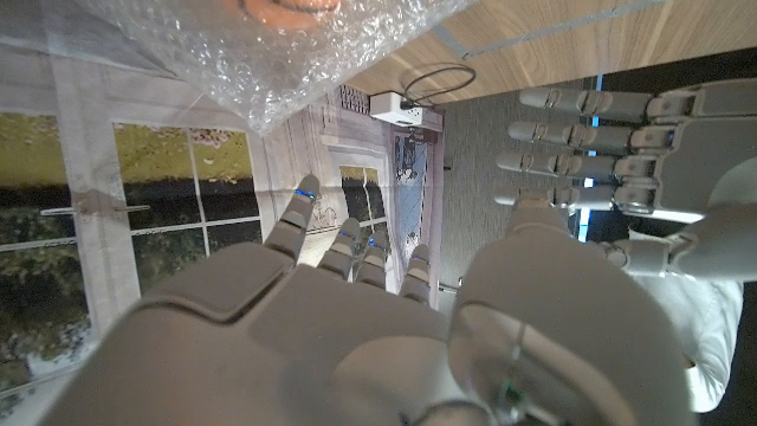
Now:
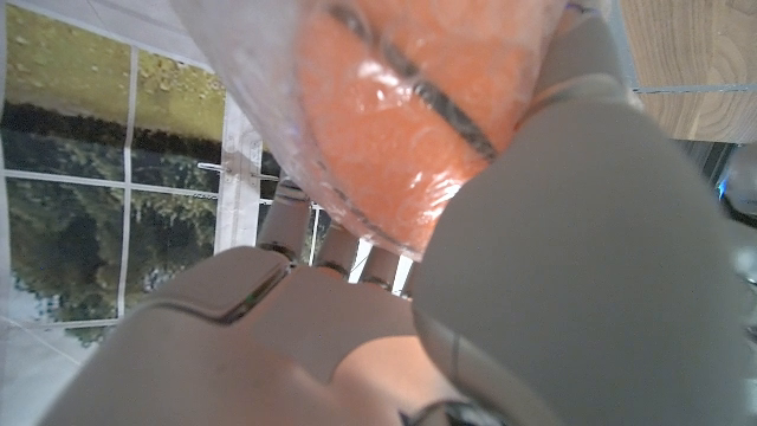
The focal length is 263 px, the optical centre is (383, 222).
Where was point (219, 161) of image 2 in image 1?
[69, 204]
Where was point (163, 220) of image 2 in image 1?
[10, 280]
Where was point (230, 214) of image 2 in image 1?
[97, 255]
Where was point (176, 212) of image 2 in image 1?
[26, 268]
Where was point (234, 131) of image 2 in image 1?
[82, 170]
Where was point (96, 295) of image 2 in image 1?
out of view
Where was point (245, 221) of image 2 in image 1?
[119, 258]
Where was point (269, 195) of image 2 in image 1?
[142, 225]
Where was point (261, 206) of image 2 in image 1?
[135, 238]
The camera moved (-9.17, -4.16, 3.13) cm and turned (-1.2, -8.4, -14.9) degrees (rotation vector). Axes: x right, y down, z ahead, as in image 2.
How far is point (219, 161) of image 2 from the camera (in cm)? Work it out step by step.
In image 1: (69, 204)
Lens distortion: small
Corrected for the turn = (69, 204) rotated by (1.2, 8.4, 14.9) degrees = (161, 137)
Parallax in x = 161 − 219 = -58 px
Pixels from centre = 161 − 383 = -222 px
Depth = (focal length × move right − pixels from centre × move ahead) / parallax = (263 × (-9.17) − (-222) × 3.13) / (-58) = (-2411.71 − (-694.86)) / (-58) = -1716.85 / (-58) = 29.6 cm
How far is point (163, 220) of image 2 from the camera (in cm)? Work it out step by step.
In image 1: (10, 280)
Lens distortion: small
Corrected for the turn = (10, 280) rotated by (1.2, 8.4, 14.9) degrees = (106, 188)
Parallax in x = 106 − 163 = -57 px
Pixels from centre = 106 − 383 = -277 px
Depth = (focal length × move right − pixels from centre × move ahead) / parallax = (263 × (-9.17) − (-277) × 3.13) / (-57) = (-2411.71 − (-867.01)) / (-57) = -1544.7 / (-57) = 27.1 cm
